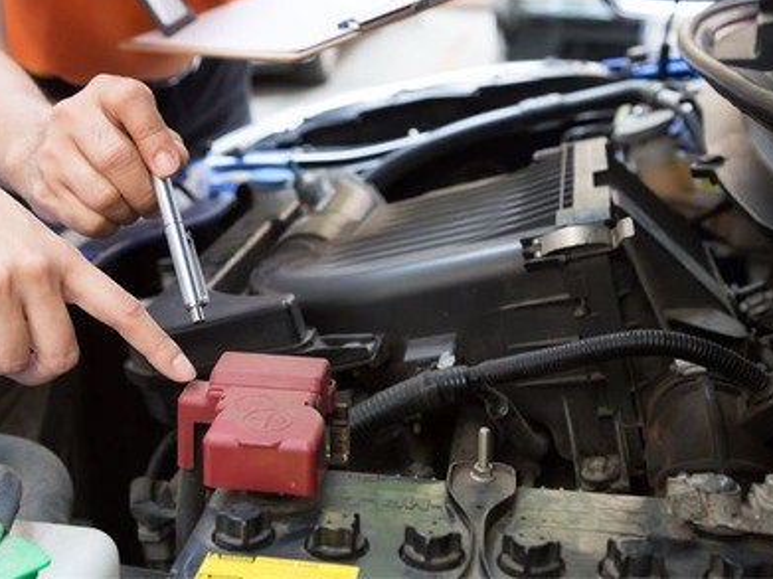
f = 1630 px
**Question:** In the real world, how wide is the red battery terminal cover?
**Answer:** Approx. 8.0 centimeters.

